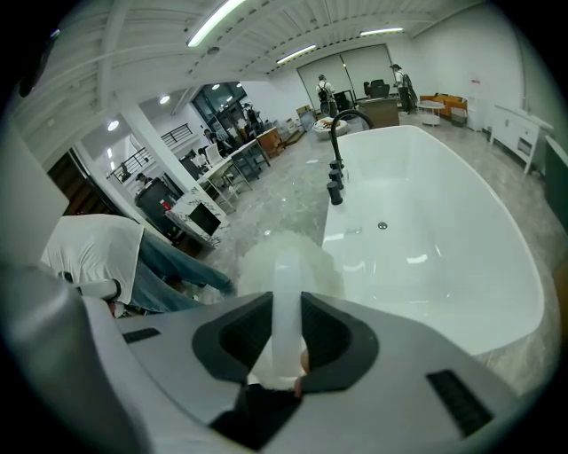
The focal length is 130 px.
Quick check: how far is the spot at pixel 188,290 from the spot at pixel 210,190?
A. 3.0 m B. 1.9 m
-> B
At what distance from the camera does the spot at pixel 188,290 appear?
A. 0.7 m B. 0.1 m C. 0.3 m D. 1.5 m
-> D
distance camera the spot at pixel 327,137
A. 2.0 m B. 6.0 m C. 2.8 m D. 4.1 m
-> C
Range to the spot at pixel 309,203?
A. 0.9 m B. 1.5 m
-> B
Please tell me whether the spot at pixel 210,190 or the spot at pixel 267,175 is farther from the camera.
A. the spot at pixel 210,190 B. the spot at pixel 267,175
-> B
